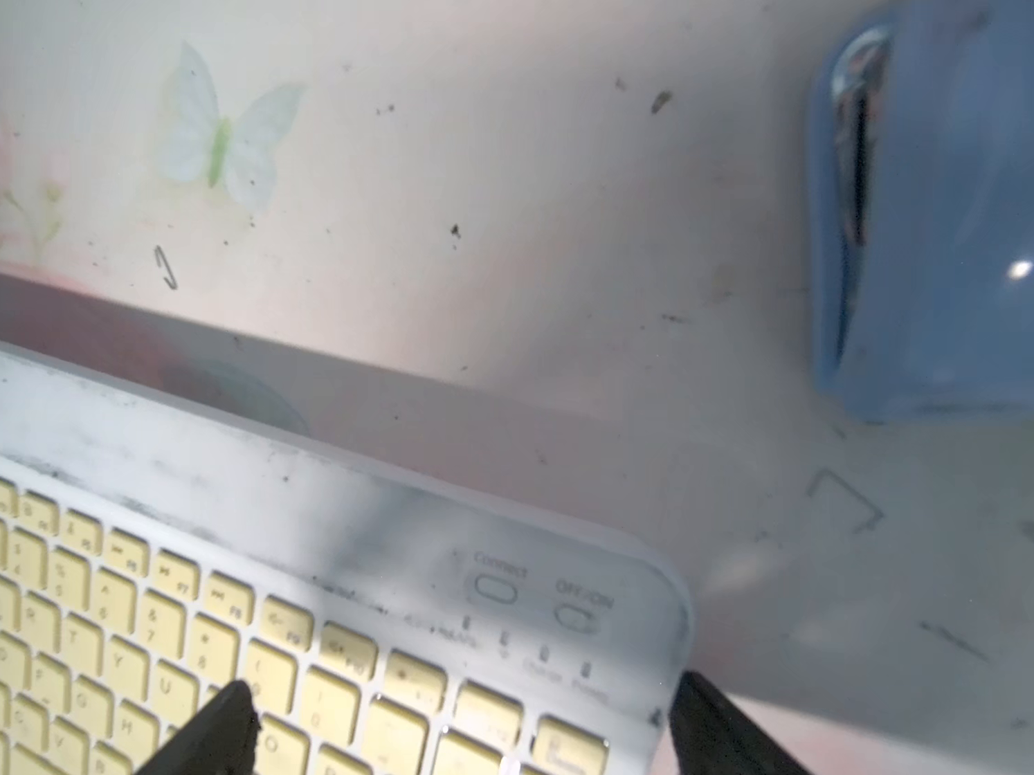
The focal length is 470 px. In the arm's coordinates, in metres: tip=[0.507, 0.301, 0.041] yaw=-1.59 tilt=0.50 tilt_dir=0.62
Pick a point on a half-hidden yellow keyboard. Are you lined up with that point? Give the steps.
Half-hidden yellow keyboard: pixel (124, 549)
Going straight down, the gripper lands at: (460, 683)
Offset right in the image ~ -0.093 m
Offset up in the image ~ 0.019 m
Image right, in the arm's axes = (cos(yaw), sin(yaw)) = (cos(-1.59), sin(-1.59)) = (-0.019, -1.000)
Image up, in the arm's axes = (-sin(yaw), cos(yaw)) = (1.000, -0.019)
Move = offset right * image right + offset up * image up = -0.093 * (-0.019, -1.000) + 0.019 * (1.000, -0.019) = (0.021, 0.093) m
Goal = tip + move = (0.507, 0.301) + (0.021, 0.093) = (0.528, 0.394) m
Length of the move = sqrt(0.021**2 + 0.093**2) = 0.095 m
Lined up (within 0.02 m)? 0.095 >= 0.02, so no
